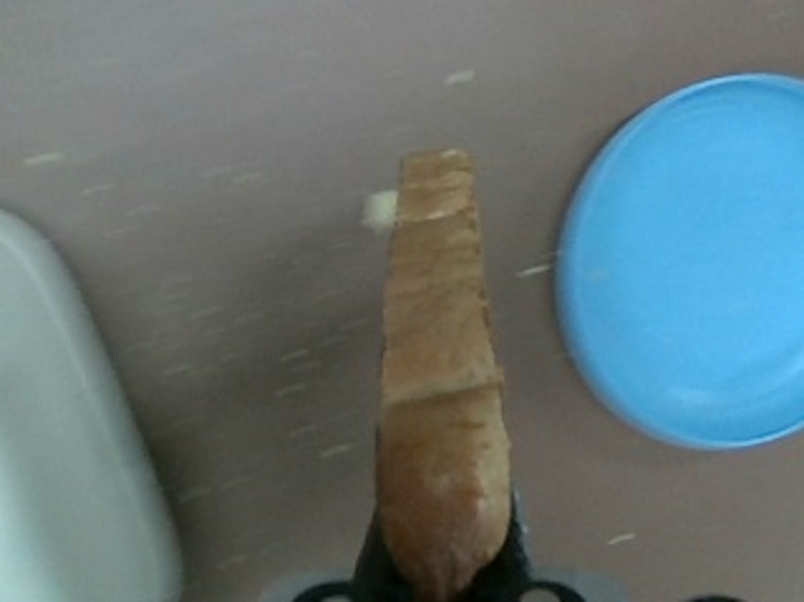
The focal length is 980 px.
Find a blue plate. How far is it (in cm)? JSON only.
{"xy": [737, 243], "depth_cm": 52.8}
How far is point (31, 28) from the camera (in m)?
0.437
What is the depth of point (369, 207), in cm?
48.3
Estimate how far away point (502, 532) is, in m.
0.132
